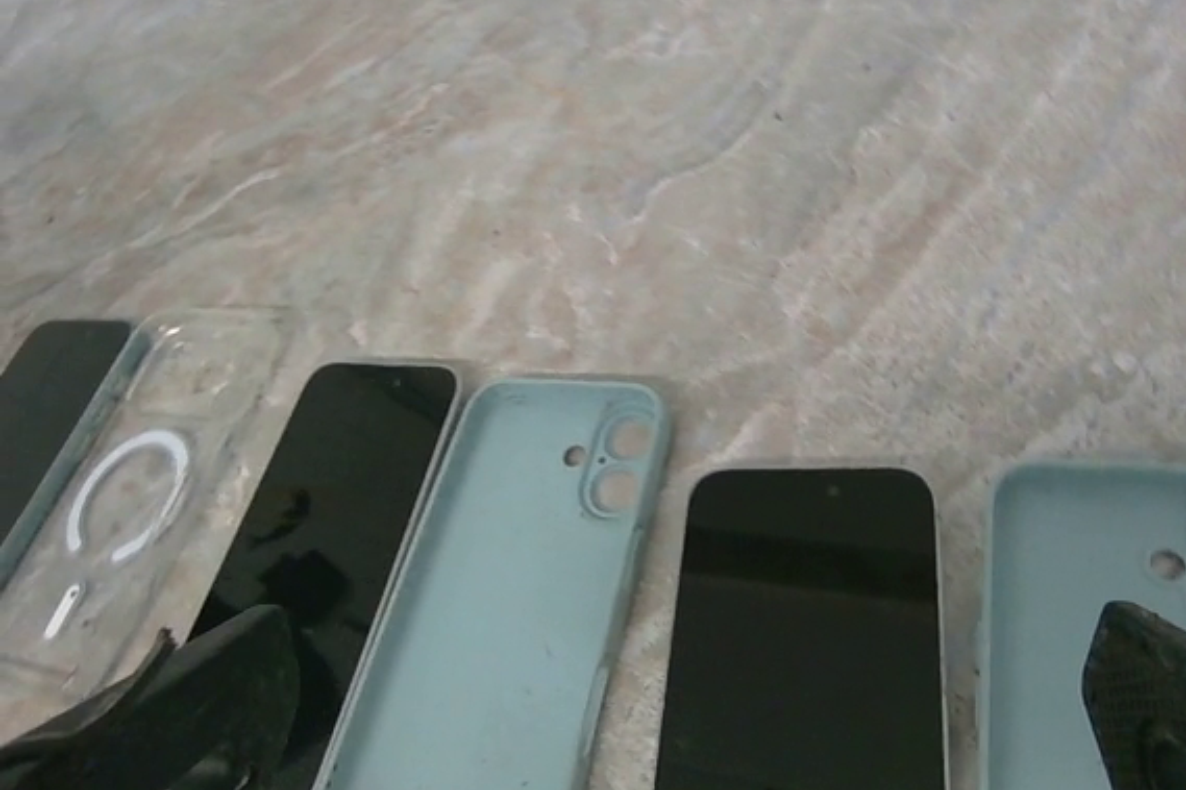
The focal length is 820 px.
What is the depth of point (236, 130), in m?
0.446
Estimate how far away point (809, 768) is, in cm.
19.3
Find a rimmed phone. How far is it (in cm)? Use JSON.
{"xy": [342, 511], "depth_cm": 27.1}
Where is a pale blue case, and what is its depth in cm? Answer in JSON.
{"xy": [509, 611], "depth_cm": 24.2}
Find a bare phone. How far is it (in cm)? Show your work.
Position in the image: (803, 653)
Edge pixels: (670, 659), (941, 659)
Span in the image = 941 - 670 = 271 px
Physical span ≈ 6.9 cm
Depth = focal length · physical span / span in the image = 820 · 6.9 / 271 = 20.9 cm
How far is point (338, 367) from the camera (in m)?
0.307
